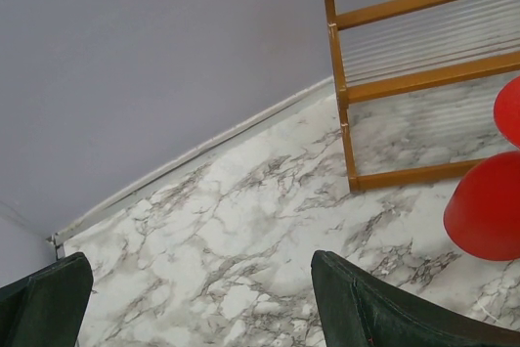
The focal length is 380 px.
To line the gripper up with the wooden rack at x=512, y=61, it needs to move 0.31 m right.
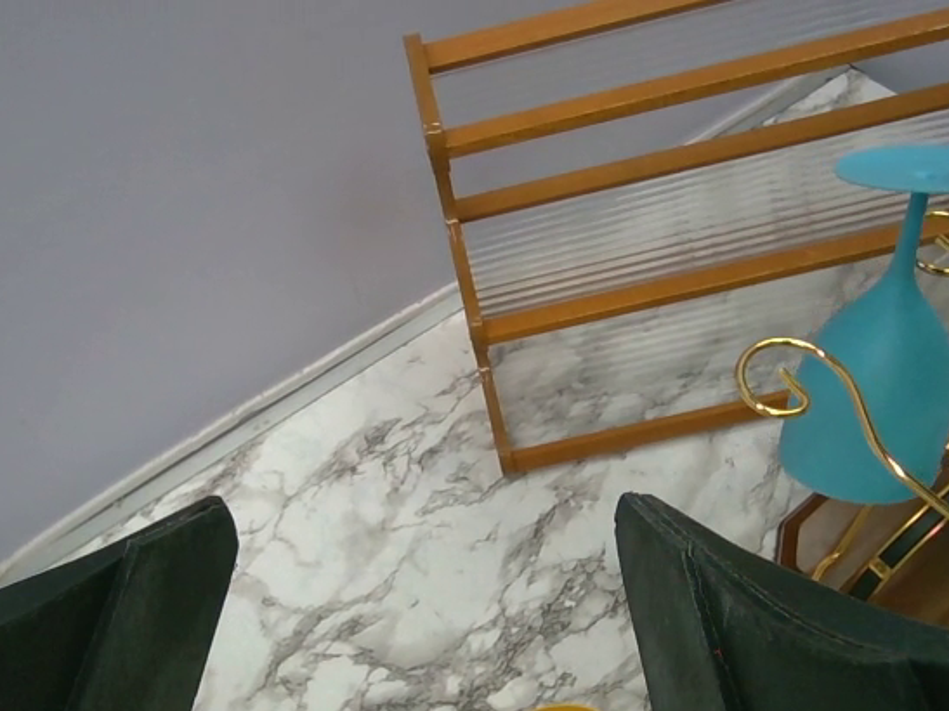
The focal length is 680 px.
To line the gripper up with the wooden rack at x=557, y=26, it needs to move 0.07 m right.
